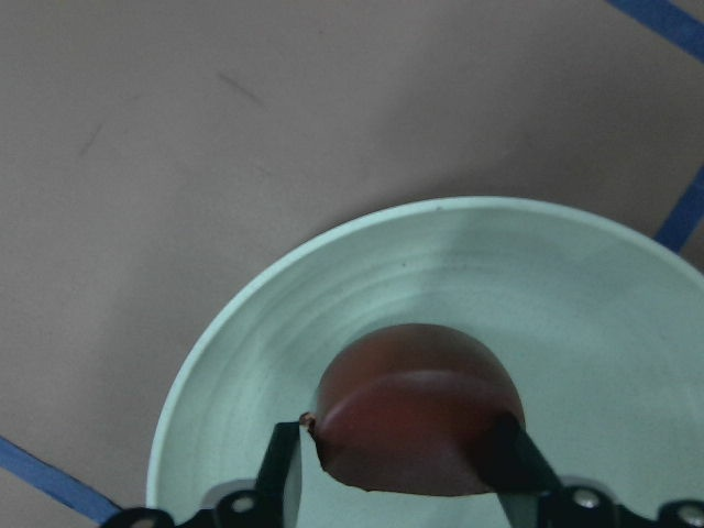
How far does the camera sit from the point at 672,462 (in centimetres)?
17.0

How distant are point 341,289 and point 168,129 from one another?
0.08 meters

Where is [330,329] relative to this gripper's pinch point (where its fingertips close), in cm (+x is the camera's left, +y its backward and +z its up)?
(2.1, -0.9, 3.6)

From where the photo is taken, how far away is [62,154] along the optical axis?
0.554 ft

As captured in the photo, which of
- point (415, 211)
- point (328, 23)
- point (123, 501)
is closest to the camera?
point (415, 211)

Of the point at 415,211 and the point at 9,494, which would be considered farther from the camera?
the point at 9,494

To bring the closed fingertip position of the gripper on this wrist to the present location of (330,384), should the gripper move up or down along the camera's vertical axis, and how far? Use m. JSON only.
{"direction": "up", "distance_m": 0.024}

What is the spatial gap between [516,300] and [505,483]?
0.06 meters

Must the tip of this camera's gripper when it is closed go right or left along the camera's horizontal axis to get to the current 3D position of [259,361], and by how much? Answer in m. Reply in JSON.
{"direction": "left", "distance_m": 0.044}

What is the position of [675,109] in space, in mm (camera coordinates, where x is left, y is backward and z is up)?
(-102, -162, 49)

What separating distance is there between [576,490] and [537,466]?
0.56 inches

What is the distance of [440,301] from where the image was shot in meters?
0.17

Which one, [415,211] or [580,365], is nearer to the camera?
[415,211]

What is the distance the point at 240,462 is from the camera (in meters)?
0.17

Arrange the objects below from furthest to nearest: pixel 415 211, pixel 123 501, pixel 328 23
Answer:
pixel 123 501 > pixel 328 23 > pixel 415 211

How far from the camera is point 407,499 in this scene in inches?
7.00

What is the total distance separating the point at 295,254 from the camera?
14.3 centimetres

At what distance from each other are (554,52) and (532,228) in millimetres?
59

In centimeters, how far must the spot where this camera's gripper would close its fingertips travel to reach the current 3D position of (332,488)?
3.3

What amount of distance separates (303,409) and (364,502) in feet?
0.13

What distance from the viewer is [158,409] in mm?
179

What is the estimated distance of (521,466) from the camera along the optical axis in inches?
5.04

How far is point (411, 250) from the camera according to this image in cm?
15.9

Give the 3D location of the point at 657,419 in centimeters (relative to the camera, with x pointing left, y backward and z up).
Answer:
(-10.0, -16.9, -5.2)

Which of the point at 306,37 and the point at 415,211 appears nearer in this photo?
the point at 415,211

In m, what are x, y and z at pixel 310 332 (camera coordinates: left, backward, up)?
(0.015, -0.169, -0.023)

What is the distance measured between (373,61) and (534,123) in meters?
0.06
